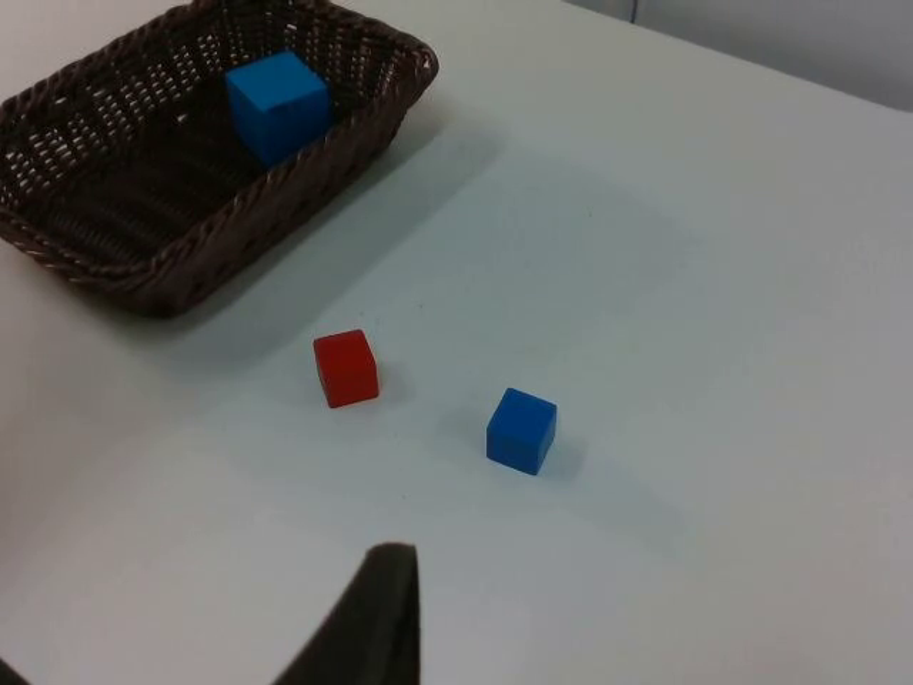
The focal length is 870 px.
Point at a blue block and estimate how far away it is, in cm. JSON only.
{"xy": [280, 100], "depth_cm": 56.0}
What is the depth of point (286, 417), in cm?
47.7
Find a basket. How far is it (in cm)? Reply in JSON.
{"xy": [134, 193], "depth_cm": 58.9}
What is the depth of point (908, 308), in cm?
53.4
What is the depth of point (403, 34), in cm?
60.9
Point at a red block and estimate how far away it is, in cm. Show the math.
Position in the image: (347, 367)
Edge pixels: (338, 335), (355, 401)
Apparent size = √((355 - 338)² + (401 - 335)²) = 68 px
True size ≈ 3.8 cm
Depth = focal length · true size / apparent size = 870 · 3.8 / 68 = 48.6 cm
